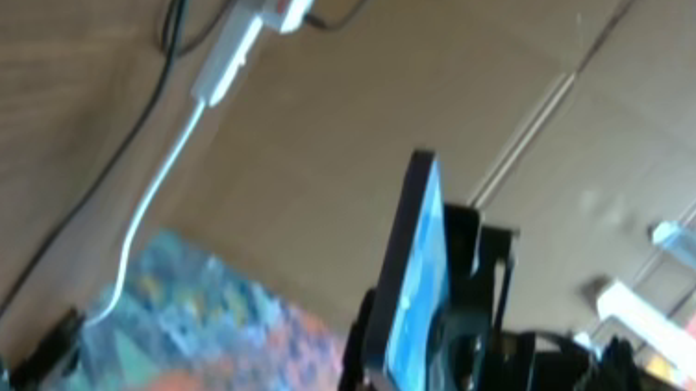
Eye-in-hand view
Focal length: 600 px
Q1. The spot at (397, 252) — depth? Use a full sentence.
A1. The spot at (397, 252) lies at roughly 0.187 metres from the camera.

Q2. Does the spot at (484, 267) or the spot at (332, 119) sit farther from the camera? Use a full sentence.
A2. Of the spot at (484, 267) and the spot at (332, 119), the one with the larger depth is the spot at (332, 119).

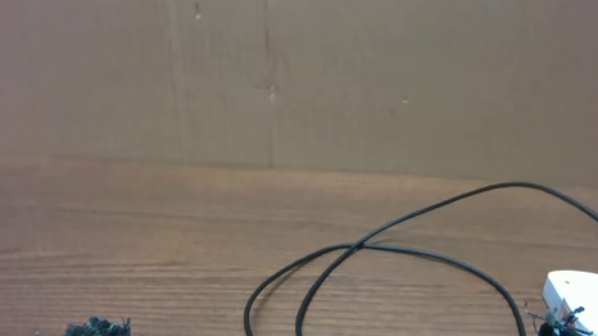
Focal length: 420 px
Q3. The spot at (476, 113) — depth? Use a full sentence.
A3. The spot at (476, 113) lies at roughly 0.571 metres from the camera.

Q4. Does the spot at (3, 48) or the spot at (556, 209) sit farther from the camera? Use a full sentence.
A4. Of the spot at (3, 48) and the spot at (556, 209), the one with the larger depth is the spot at (3, 48).

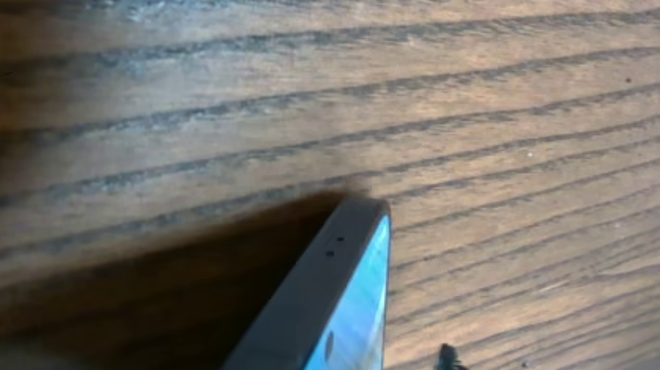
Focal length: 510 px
Q5. The spot at (166, 51) — depth? Use a full sentence.
A5. The spot at (166, 51) lies at roughly 0.070 metres from the camera.

Q6. Does the spot at (582, 51) or the spot at (210, 301) sit farther from the camera? Use a full sentence.
A6. Of the spot at (582, 51) and the spot at (210, 301), the one with the larger depth is the spot at (582, 51).

